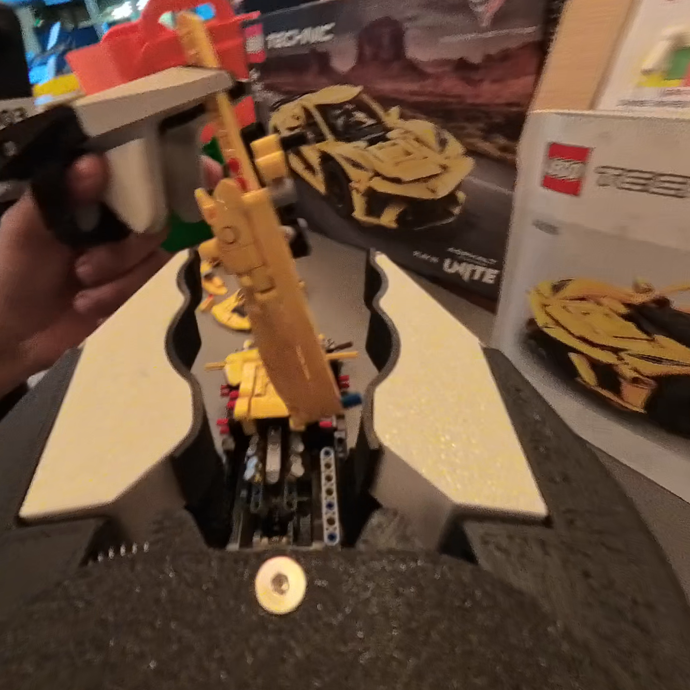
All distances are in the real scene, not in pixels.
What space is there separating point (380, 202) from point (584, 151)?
0.831 feet

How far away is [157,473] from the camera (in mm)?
65

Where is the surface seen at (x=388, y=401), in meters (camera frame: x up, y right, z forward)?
(-0.010, 0.007, 0.082)

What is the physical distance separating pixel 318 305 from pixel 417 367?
358 millimetres

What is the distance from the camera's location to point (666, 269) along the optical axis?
22.2 cm

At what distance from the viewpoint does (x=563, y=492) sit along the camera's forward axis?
0.236ft

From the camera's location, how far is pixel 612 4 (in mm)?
248

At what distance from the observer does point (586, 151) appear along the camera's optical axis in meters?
0.222

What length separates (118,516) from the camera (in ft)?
0.200

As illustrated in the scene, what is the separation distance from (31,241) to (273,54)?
409 mm

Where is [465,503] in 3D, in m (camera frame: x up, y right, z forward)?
(-0.023, 0.017, 0.068)

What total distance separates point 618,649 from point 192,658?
0.157 ft

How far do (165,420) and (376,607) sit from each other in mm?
44

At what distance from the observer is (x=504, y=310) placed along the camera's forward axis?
1.025ft

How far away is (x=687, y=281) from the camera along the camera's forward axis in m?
0.219

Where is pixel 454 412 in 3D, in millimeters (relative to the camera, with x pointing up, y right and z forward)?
(-12, 19, 82)

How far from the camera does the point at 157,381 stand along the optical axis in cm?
8.0
